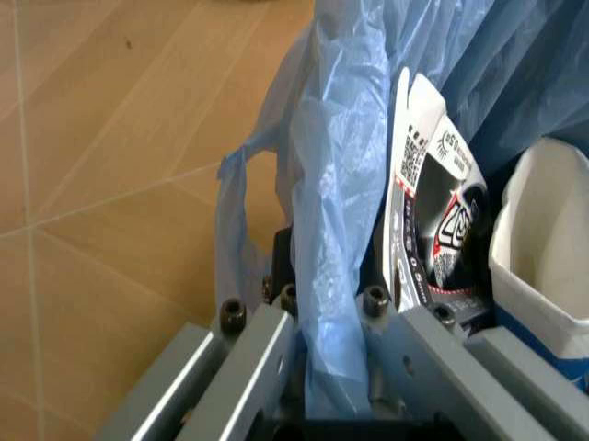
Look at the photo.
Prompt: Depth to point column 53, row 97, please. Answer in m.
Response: Around 0.543 meters.

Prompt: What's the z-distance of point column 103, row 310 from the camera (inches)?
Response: Around 16.8 inches.

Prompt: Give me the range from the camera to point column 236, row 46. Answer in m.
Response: Around 0.679 meters.

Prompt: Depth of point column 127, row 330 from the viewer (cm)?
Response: Around 42.2 centimeters.

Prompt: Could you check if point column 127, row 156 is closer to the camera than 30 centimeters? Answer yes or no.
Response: No.

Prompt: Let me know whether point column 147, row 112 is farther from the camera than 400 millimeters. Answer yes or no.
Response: Yes.

